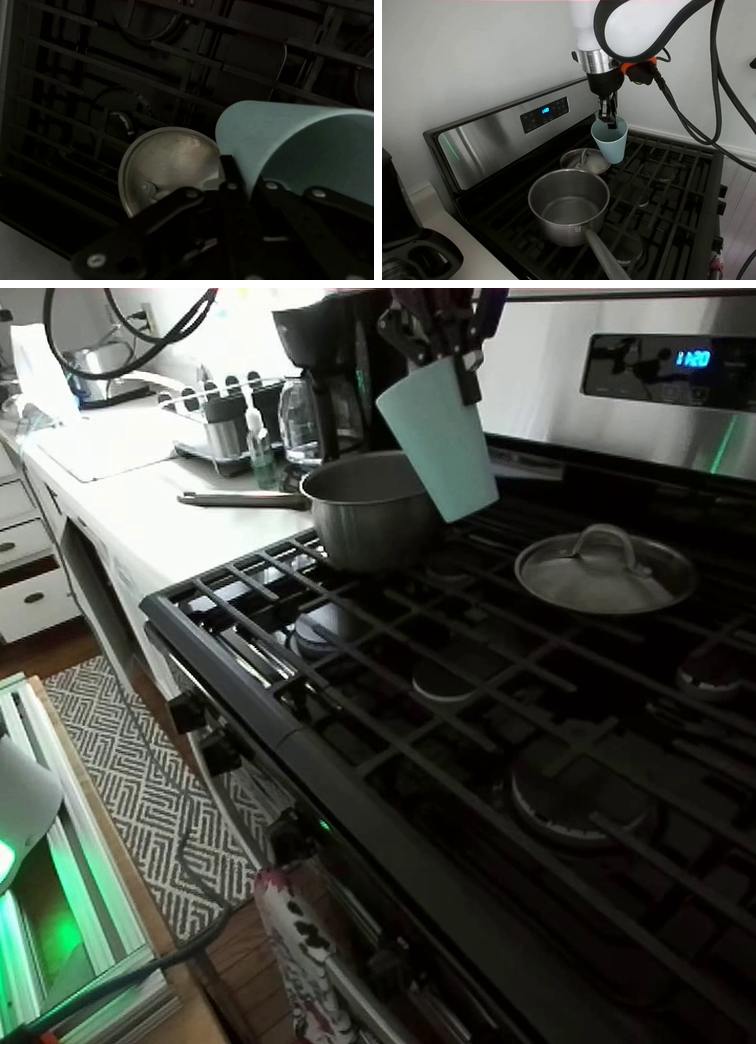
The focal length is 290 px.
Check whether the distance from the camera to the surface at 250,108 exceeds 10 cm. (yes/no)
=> Yes.
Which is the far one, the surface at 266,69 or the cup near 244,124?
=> surface at 266,69
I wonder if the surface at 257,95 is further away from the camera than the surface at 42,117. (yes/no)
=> No.
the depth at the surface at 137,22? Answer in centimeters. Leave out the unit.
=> 42.6
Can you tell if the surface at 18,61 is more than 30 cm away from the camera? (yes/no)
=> Yes.
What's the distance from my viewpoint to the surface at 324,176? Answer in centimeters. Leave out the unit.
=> 19.7
